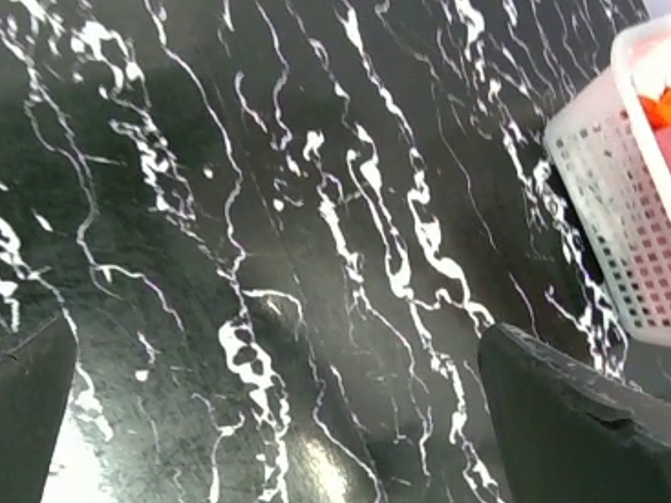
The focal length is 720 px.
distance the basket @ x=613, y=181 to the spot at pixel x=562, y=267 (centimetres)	7.8
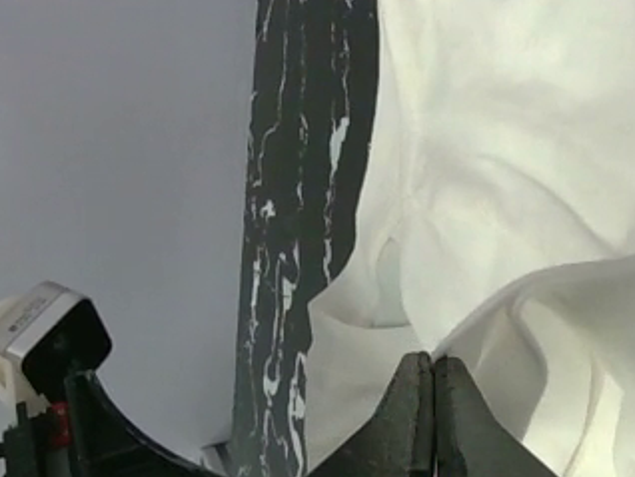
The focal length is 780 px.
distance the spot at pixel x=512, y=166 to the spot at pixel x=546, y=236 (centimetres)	2.5
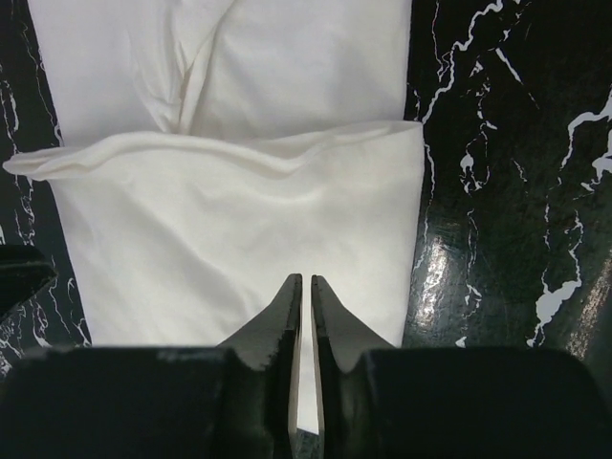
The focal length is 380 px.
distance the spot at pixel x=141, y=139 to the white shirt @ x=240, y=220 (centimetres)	7.0
